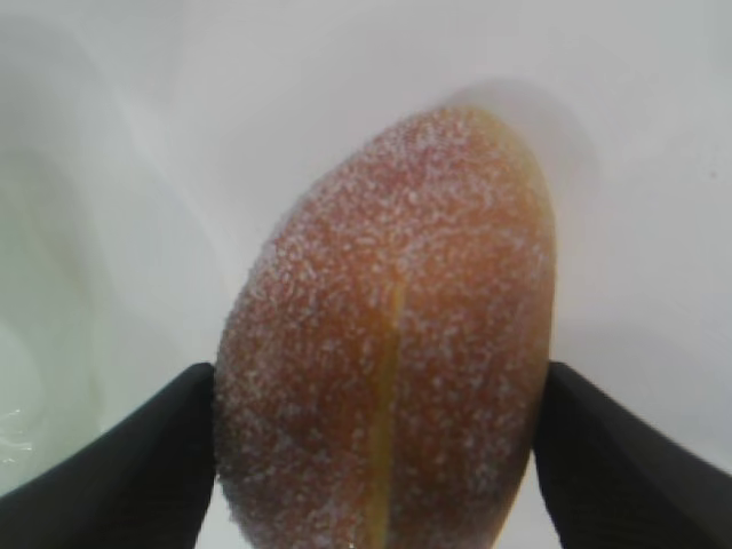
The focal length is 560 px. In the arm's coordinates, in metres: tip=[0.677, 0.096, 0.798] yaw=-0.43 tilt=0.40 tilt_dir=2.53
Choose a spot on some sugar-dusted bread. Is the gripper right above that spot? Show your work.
Sugar-dusted bread: pixel (389, 344)
Spot straight below the gripper: (378, 403)
Offset right in the image: about 0.012 m
Offset up in the image: about 0.027 m
Image right, in the arm's axes = (cos(yaw), sin(yaw)) = (cos(-0.43), sin(-0.43)) = (0.909, -0.417)
Image up, in the arm's axes = (-sin(yaw), cos(yaw)) = (0.417, 0.909)
Move = offset right * image right + offset up * image up = 0.012 * (0.909, -0.417) + 0.027 * (0.417, 0.909) = (0.022, 0.020) m
Target = tip + move = (0.677, 0.096) + (0.022, 0.020) = (0.699, 0.116) m
Length of the move = sqrt(0.022^2 + 0.020^2) = 0.030 m
Lined up (within 0.02 m)? 0.030 >= 0.02, so no
